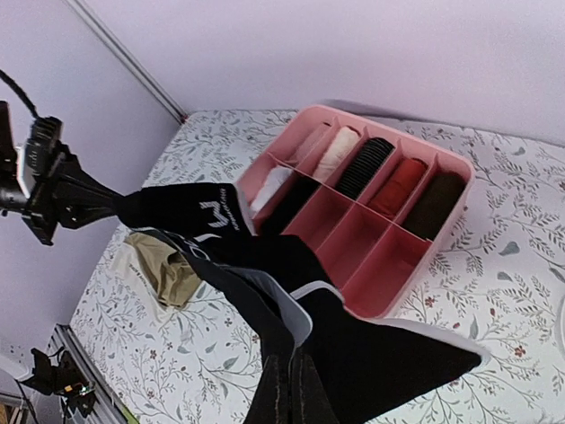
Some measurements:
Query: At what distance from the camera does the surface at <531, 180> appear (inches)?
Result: ~13.7 in
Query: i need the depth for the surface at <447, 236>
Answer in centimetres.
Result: ~37.4 cm
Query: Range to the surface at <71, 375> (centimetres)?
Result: ~52.0 cm
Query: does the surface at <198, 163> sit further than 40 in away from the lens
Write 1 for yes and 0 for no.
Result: 0
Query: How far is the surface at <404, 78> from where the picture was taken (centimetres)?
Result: ~42.7 cm
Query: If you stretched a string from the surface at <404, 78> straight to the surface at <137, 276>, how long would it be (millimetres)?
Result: ~643 mm
